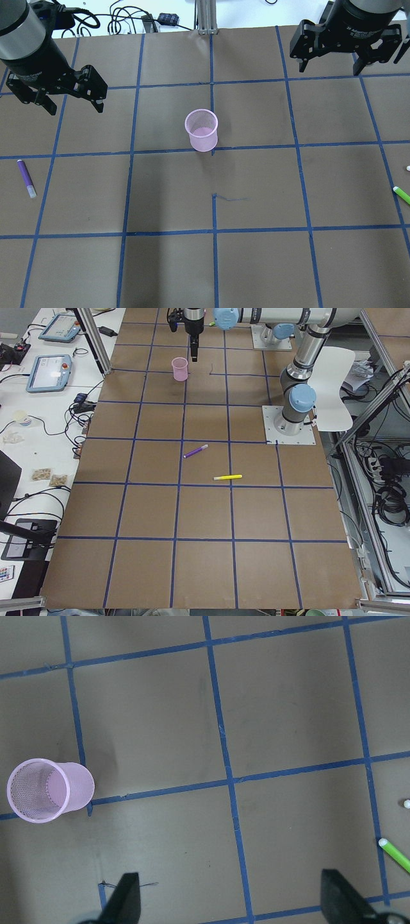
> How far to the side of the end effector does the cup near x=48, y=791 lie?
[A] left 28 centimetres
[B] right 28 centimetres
A
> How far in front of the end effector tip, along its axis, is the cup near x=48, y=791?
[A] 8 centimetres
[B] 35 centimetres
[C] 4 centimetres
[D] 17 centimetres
B
